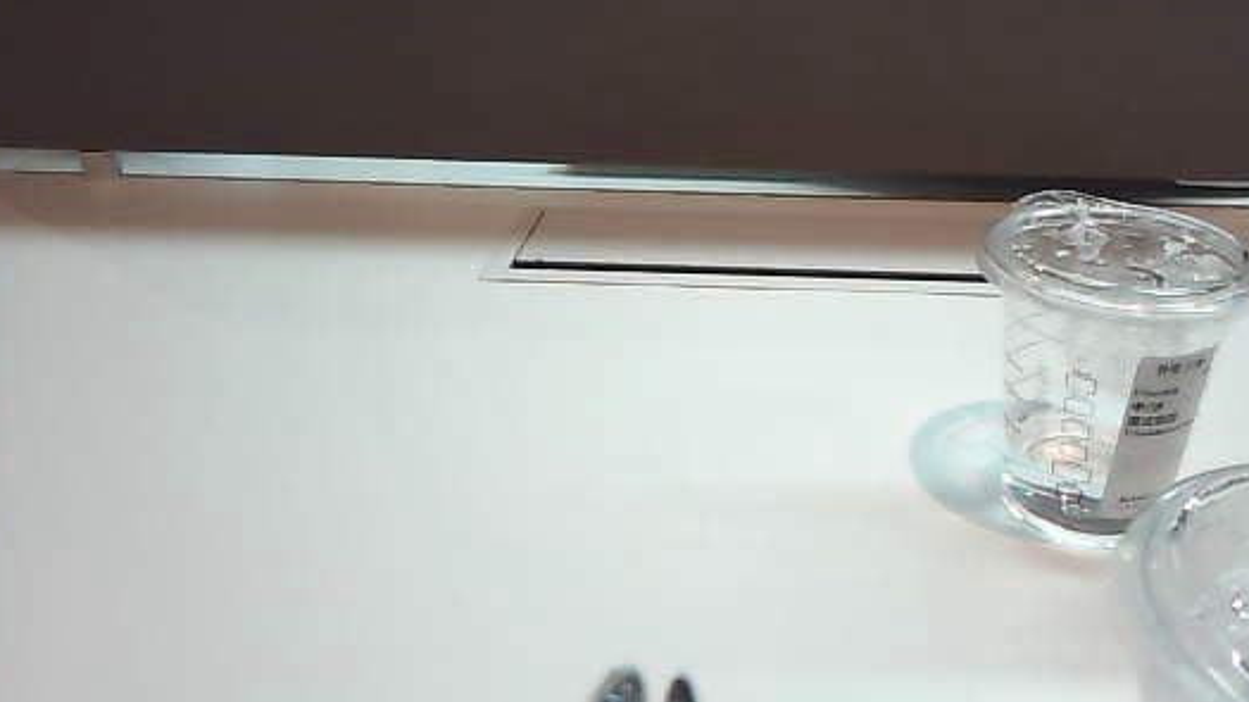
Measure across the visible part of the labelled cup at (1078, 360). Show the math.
Physical size ~ 12.7 cm
Edge pixels: (1006, 505), (1155, 207)
Size in the image = sqrt((1155 - 1006)**2 + (505 - 207)**2) = 333 px
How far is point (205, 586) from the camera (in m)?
0.38
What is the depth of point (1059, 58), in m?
0.68
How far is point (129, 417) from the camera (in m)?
0.47
